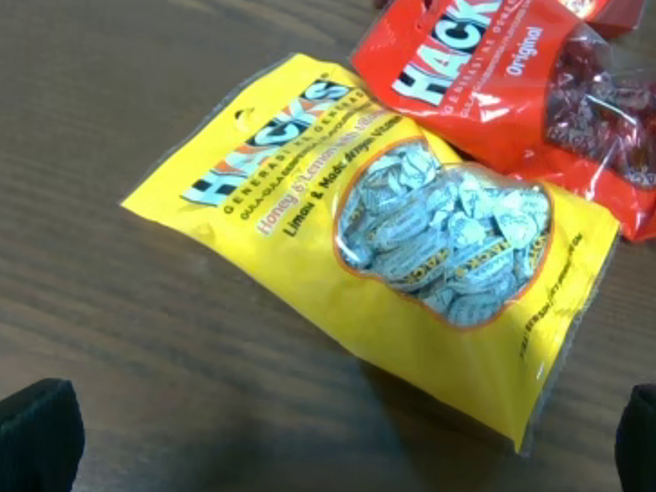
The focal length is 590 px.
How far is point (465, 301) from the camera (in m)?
0.18
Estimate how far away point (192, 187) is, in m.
0.22
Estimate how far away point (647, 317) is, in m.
0.23
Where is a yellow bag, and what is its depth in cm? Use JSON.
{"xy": [436, 259], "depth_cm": 18.9}
